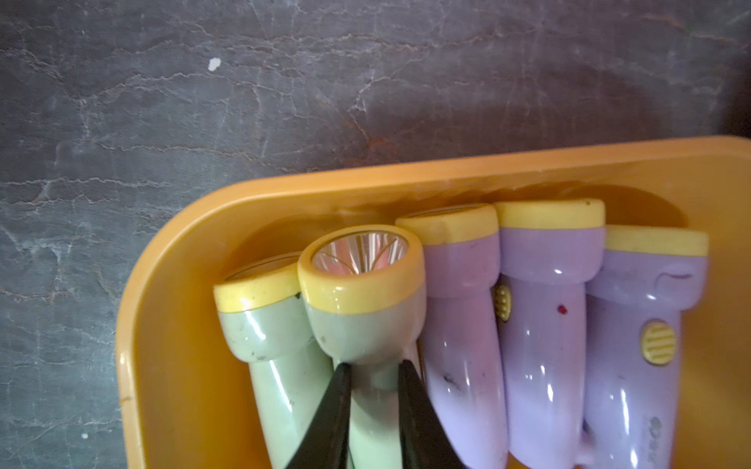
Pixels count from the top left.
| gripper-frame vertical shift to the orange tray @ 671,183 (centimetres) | up by 5.4 |
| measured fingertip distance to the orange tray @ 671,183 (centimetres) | 14.6 |
